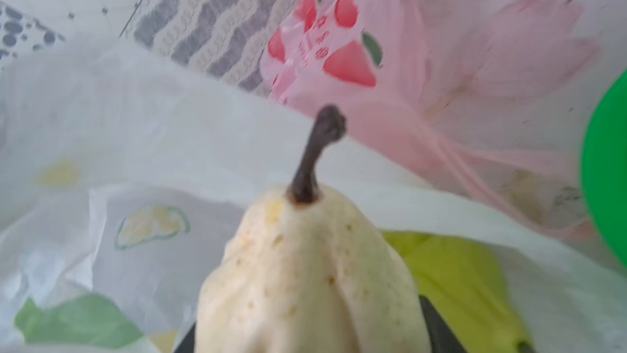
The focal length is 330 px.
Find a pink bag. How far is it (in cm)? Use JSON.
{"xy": [352, 51], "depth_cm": 29.7}
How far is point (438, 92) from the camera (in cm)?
34.8
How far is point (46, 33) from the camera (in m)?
0.427
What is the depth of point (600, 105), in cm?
16.0
